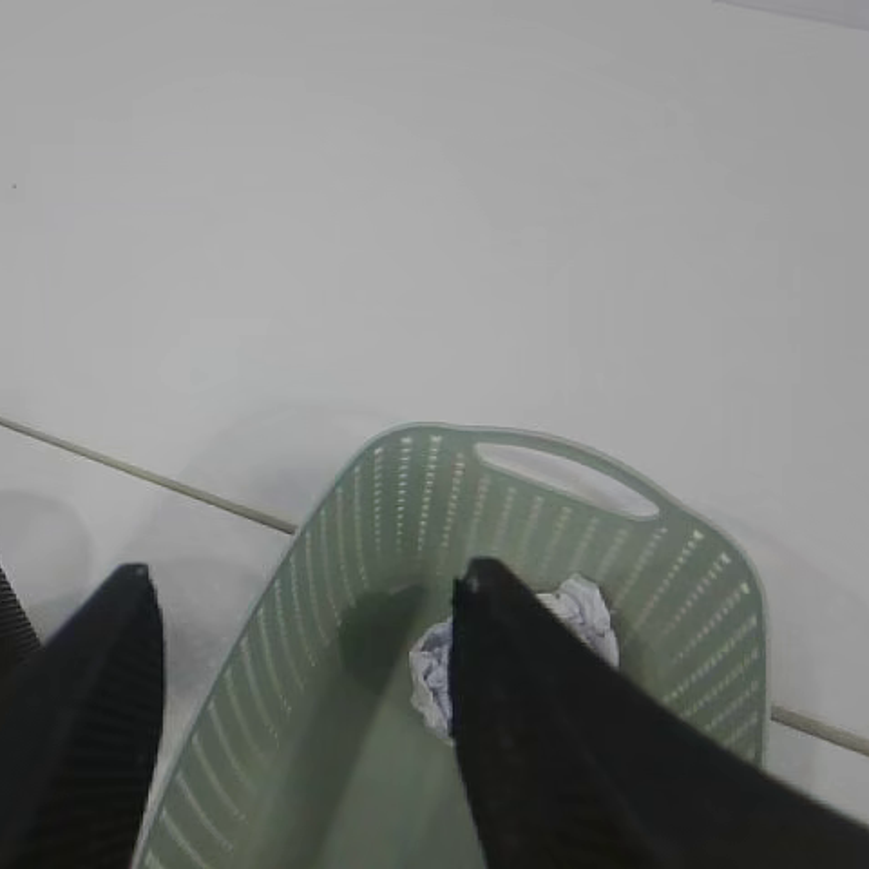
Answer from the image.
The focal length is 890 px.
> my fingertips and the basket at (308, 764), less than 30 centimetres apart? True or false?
true
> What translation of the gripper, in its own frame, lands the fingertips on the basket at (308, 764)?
right by 0.5 centimetres; down by 19.6 centimetres; forward by 15.5 centimetres
